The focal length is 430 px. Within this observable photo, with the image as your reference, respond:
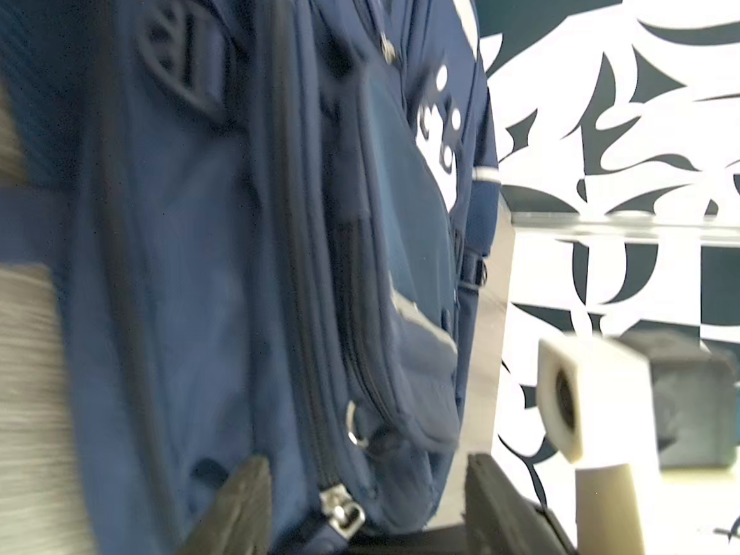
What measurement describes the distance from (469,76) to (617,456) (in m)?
0.330

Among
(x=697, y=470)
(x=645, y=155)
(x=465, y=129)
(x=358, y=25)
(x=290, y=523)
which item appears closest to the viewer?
(x=697, y=470)

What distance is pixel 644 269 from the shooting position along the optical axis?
30.26 inches

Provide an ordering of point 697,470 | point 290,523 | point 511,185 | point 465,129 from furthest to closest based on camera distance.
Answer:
point 511,185
point 465,129
point 290,523
point 697,470

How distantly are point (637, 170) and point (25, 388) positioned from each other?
0.741 metres

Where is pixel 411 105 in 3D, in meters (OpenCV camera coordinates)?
(0.028, -0.109, 0.281)

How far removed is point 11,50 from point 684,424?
8.75 inches

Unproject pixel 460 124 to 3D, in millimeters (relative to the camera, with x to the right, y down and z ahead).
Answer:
(77, -124, 361)

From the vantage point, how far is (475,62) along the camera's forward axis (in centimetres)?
37.9

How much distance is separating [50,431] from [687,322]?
2.797 ft

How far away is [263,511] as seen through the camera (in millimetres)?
93

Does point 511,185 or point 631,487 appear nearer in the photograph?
point 631,487

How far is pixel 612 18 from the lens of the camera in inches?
15.74

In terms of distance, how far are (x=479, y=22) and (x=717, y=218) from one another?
1.866 feet

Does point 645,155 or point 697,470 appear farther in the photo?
point 645,155

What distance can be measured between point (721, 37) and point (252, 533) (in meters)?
0.541

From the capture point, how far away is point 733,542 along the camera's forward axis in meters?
0.645

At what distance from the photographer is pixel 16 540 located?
15.7cm

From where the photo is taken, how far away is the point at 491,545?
3.22 inches

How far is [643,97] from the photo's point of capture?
0.495 m

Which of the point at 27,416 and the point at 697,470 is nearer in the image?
the point at 697,470

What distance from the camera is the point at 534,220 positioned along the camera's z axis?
0.847 meters

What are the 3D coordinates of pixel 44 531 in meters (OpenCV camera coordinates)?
(-0.122, 0.089, 0.164)
